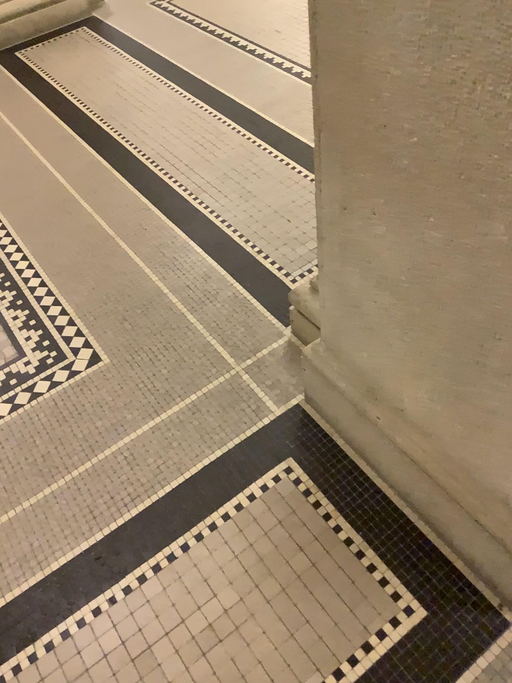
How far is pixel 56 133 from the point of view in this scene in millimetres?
2793

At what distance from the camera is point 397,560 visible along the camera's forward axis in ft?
4.25

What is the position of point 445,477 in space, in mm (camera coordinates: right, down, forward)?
(395, 296, 1172)

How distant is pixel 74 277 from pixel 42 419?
1.99ft

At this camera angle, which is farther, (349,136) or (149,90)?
(149,90)

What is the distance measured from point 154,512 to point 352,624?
1.78 feet

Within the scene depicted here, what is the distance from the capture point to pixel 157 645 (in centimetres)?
123

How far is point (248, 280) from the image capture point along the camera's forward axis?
1952mm

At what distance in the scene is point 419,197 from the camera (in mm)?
832

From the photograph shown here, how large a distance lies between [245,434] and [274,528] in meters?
0.28

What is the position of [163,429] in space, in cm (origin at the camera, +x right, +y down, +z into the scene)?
(-26, 27, 160)

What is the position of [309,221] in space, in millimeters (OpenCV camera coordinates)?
(202, -418, 2098)

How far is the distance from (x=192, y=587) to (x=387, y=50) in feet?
3.78

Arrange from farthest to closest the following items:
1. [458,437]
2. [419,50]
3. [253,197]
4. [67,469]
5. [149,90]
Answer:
[149,90], [253,197], [67,469], [458,437], [419,50]

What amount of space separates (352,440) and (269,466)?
23 cm

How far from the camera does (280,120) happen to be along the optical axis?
2627mm

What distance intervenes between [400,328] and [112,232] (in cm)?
148

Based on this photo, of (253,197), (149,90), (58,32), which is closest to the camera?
(253,197)

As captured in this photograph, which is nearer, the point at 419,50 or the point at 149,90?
the point at 419,50

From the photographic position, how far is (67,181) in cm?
249

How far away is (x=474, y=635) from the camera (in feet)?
3.88

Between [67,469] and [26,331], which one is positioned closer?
[67,469]

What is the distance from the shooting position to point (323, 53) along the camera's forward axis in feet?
2.77
